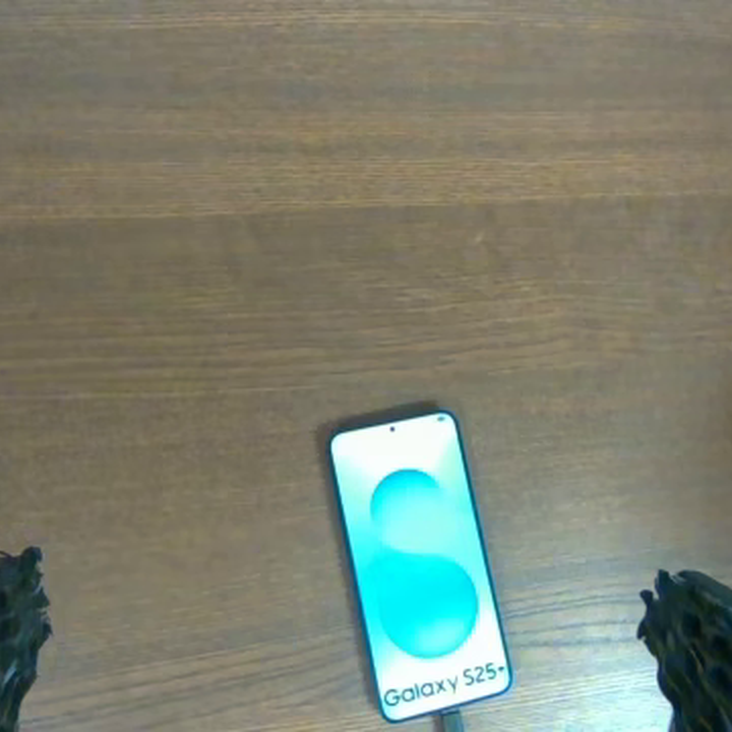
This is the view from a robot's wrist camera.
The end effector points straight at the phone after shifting 1.5 inches to the right and 7.9 inches down.
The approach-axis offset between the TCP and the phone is 7.7 inches.
